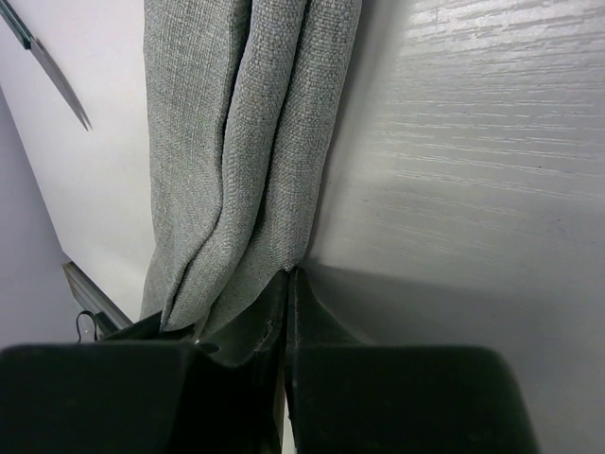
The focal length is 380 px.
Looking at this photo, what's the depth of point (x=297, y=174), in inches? Around 4.5 in
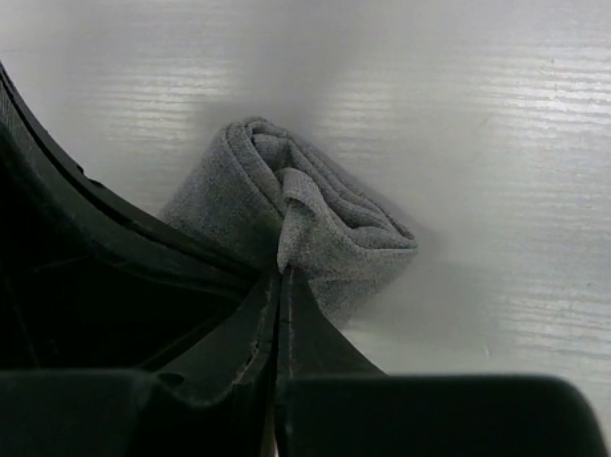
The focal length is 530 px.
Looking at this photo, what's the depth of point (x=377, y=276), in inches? Around 6.6 in
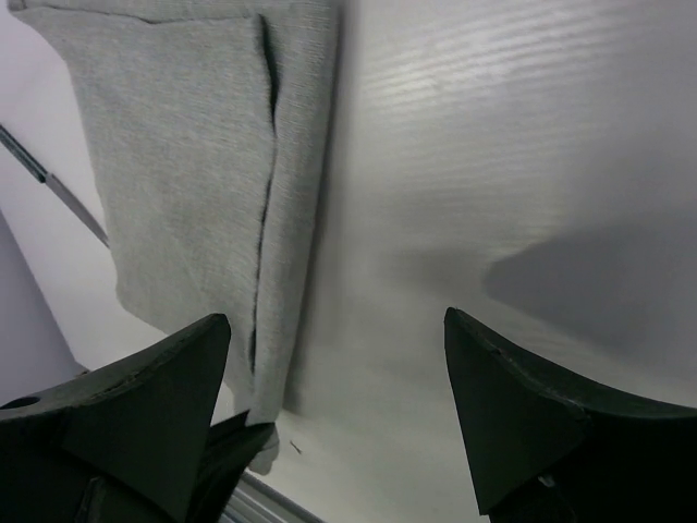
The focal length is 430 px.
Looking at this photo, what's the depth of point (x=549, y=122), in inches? Around 4.6 in
